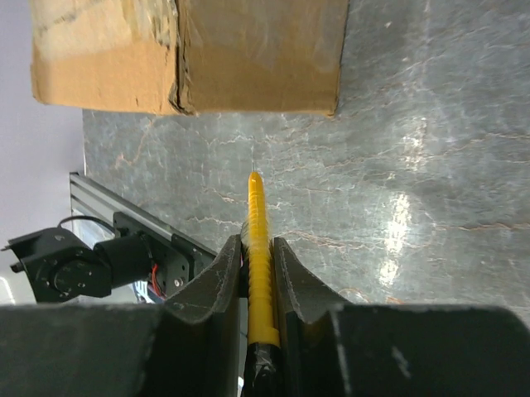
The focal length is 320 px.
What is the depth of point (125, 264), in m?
0.40
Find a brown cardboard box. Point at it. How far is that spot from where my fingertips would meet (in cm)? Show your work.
Where the fingertips would meet: at (259, 244), depth ≈ 14.9 cm
Brown cardboard box: at (161, 57), depth ≈ 13.8 cm
Ahead = object depth - fingertip depth = 13.8 - 14.9 = -1.1 cm
Right of the fingertips ≈ -4.2 cm
Down from the fingertips ≈ -8.2 cm
Total distance = √(ahead² + right² + down²) = √((-1.1)² + (-4.2)² + (-8.2)²) = 9.3 cm
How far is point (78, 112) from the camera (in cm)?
60.7
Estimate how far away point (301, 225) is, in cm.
27.1
